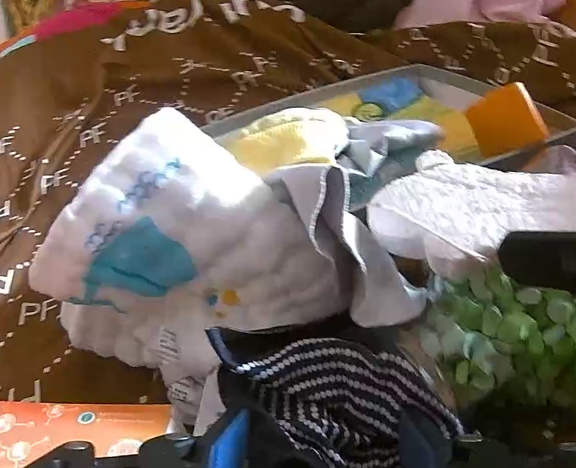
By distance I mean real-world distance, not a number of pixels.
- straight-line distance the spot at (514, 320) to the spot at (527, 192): 0.05m
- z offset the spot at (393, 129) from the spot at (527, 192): 0.10m
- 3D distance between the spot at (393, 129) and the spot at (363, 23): 0.56m
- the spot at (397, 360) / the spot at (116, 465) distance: 0.10m
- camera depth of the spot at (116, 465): 0.08m
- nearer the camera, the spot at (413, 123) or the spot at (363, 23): The spot at (413, 123)
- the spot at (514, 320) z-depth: 0.16m
